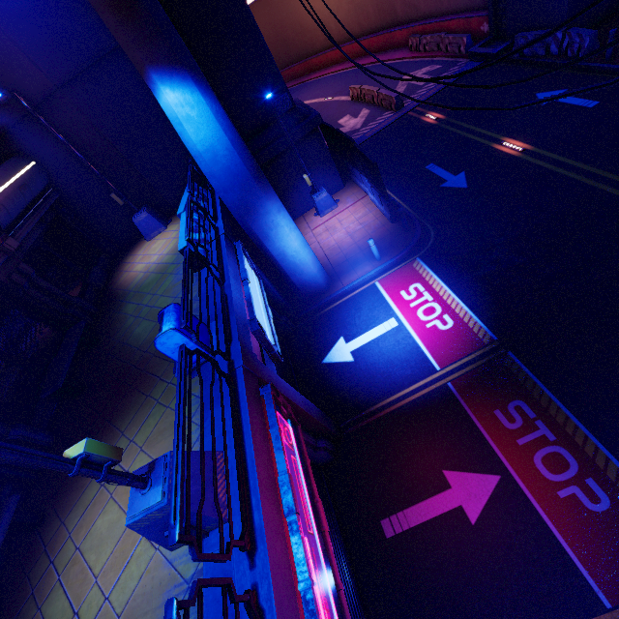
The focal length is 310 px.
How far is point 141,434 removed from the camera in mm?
6422

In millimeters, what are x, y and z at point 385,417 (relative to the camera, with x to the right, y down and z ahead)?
(2168, 3079, 8836)

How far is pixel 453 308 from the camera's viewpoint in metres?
9.84

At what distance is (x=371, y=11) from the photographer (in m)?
26.3

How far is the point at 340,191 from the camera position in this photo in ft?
55.3

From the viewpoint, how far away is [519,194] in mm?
11242

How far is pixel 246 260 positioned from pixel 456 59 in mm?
21605

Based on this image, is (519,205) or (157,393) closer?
(157,393)

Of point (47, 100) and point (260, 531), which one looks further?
point (47, 100)

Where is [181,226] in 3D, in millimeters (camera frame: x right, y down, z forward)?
(-4128, -2664, 9969)

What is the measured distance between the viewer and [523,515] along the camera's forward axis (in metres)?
6.37

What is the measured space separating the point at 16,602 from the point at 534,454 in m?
10.4

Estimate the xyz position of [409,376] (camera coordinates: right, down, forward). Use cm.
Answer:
(298, 200, 920)

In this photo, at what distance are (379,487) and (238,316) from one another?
561 centimetres

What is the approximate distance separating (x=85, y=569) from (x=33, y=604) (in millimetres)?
1146

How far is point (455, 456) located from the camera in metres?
7.52

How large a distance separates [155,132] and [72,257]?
6.20 m

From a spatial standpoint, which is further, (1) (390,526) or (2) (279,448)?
(1) (390,526)

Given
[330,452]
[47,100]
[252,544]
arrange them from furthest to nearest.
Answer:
[47,100] → [330,452] → [252,544]

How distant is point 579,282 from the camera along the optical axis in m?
8.51

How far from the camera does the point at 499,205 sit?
448 inches

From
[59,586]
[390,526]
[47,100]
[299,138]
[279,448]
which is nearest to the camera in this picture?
[279,448]

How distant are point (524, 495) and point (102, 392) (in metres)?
10.2
